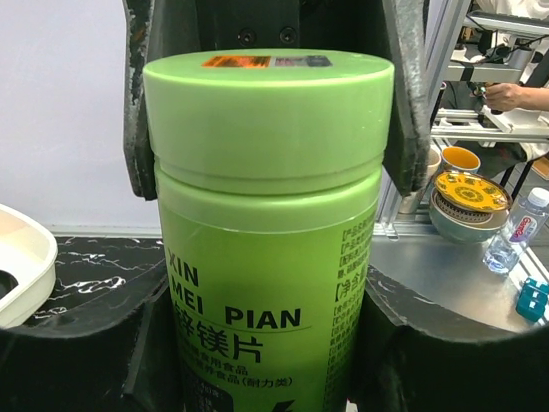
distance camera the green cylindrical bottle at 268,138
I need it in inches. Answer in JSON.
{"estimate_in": 2.5}
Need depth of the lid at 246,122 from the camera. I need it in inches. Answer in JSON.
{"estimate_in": 2.4}
